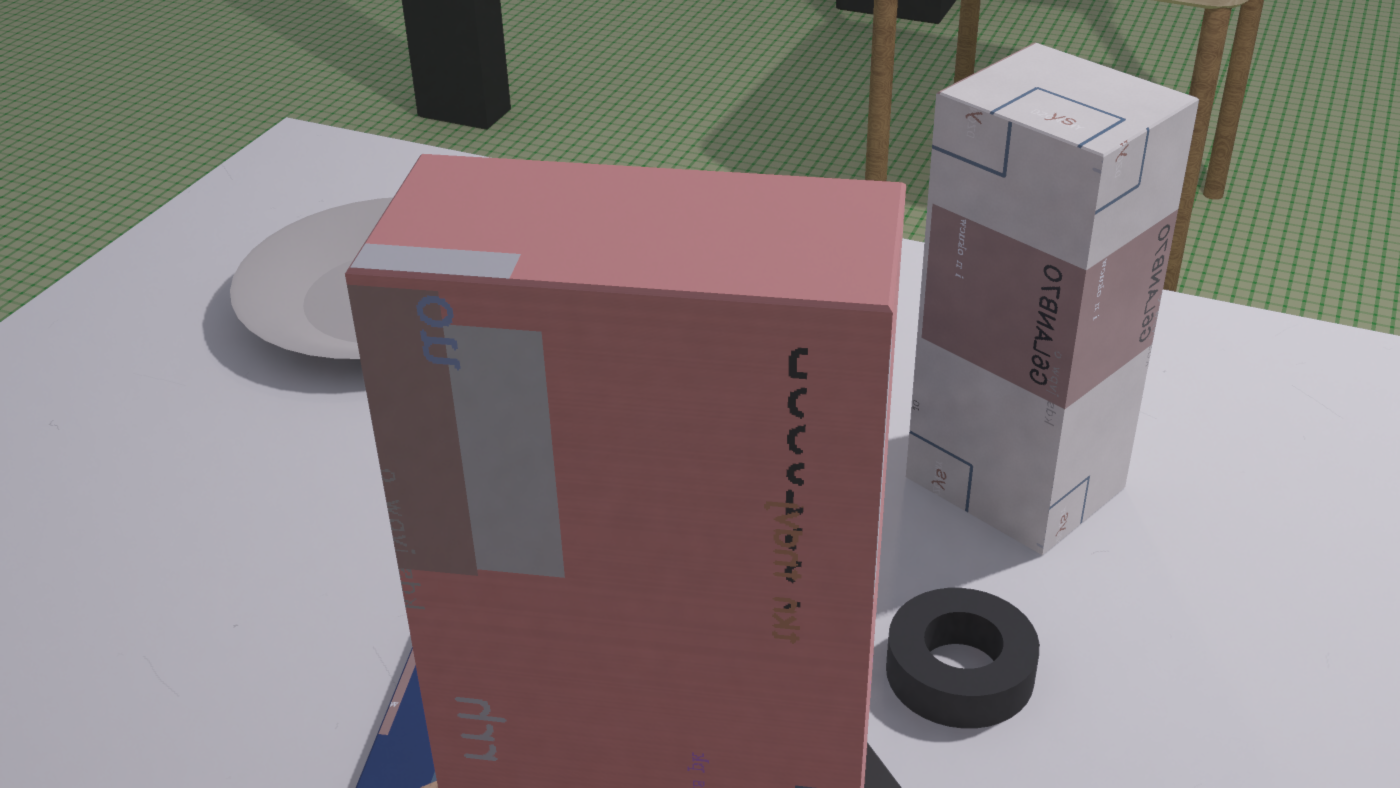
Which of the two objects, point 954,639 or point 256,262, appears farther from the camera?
point 256,262

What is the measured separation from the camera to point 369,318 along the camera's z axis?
253mm

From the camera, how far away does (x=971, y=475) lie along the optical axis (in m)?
0.708

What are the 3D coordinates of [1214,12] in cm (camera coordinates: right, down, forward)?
(55.8, -41.4, 168.0)

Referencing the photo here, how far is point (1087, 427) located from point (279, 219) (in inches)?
20.67

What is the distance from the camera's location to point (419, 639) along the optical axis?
11.73 inches

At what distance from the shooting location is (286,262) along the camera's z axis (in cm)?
88.8

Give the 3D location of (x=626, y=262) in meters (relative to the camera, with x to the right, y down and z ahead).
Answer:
(-0.012, -0.021, 0.249)

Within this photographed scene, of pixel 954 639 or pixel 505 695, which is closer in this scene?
pixel 505 695

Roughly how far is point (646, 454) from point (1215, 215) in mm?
2062

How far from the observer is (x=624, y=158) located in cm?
233.7

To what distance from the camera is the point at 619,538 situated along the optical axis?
0.274 m

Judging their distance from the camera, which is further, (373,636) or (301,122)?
(301,122)

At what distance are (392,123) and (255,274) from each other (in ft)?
5.355

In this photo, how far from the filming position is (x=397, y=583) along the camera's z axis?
27.19 inches

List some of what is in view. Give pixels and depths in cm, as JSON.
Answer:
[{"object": "box", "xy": [1042, 286], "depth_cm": 62.7}]

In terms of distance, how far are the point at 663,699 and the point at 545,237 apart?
96 millimetres

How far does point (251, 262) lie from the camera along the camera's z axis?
877mm
